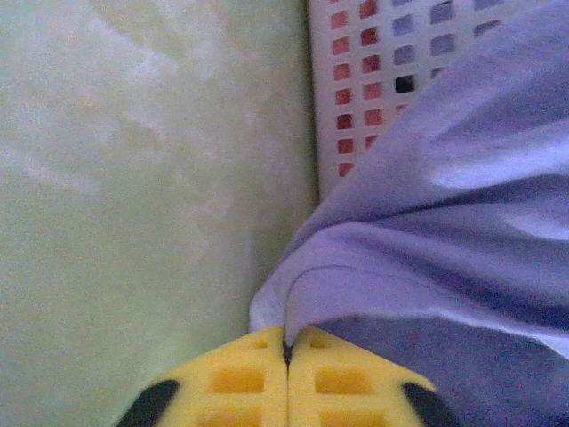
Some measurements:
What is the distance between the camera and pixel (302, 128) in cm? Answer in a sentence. It's 16.9 centimeters away.
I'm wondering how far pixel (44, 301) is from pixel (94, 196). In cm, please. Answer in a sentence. That's roughly 2.4 centimeters.
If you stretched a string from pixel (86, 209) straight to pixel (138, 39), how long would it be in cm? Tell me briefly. Roughly 4.5 centimeters in a straight line.
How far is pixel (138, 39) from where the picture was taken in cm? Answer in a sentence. The camera is 8.8 centimeters from pixel (138, 39).
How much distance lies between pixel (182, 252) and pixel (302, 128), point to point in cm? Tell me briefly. Around 9.3 centimeters, point to point.
